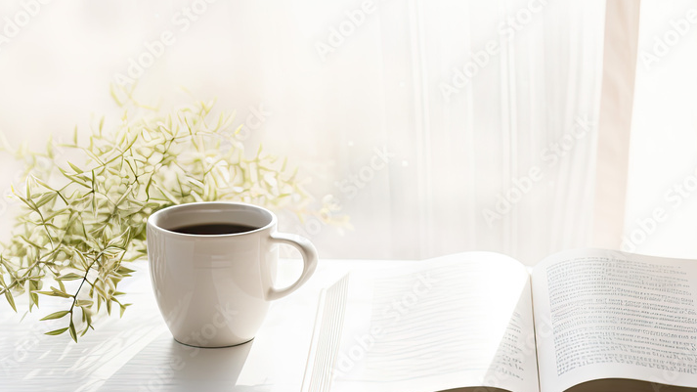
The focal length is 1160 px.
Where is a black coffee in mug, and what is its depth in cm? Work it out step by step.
Position in the image: (212, 229)
Opposite edges: (169, 230), (256, 228)
Span in pixels = √((256 − 169)² + (230 − 228)²) = 87 px
Physical span ≈ 6.2 cm
Depth = focal length × physical span / span in pixels = 1160 × 6.2 / 87 = 82.7 cm
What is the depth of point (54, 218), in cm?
86.8
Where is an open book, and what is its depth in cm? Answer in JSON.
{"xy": [538, 347], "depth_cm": 78.1}
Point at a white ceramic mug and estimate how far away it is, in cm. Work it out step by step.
Position in the image: (219, 271)
Opposite edges: (154, 286), (313, 247)
Span in pixels = √((313 − 154)² + (286 − 247)²) = 164 px
Physical span ≈ 11.2 cm
Depth = focal length × physical span / span in pixels = 1160 × 11.2 / 164 = 79.2 cm
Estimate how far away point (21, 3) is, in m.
1.023
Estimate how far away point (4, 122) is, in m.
1.062
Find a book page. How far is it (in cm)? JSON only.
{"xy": [629, 322], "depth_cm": 77.5}
